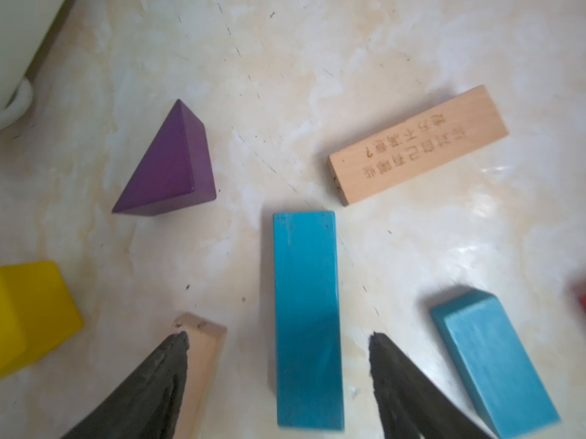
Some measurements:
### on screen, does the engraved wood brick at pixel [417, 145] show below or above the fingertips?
The engraved wood brick at pixel [417, 145] appears above the fingertips in the image.

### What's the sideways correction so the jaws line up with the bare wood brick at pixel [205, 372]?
Roughly 3.0 cm left.

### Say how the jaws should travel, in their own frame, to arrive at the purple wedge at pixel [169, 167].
The hand-frame displacement from the fingertips to the purple wedge at pixel [169, 167] is 4.4 cm left, 5.6 cm up and 4.0 cm forward.

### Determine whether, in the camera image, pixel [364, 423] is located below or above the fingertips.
Pixel [364, 423] appears below the fingertips in the camera image.

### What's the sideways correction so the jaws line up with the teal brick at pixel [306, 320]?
Roughly 1.5 cm right.

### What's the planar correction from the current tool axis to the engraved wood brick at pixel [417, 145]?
The alignment correction needed for the engraved wood brick at pixel [417, 145] in the end effector's frame is 6.5 cm right and 6.3 cm up.

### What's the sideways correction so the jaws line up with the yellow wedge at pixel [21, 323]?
Roughly 11.3 cm left.

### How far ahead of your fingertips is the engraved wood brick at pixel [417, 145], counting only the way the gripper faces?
The engraved wood brick at pixel [417, 145] is 4.7 cm ahead.

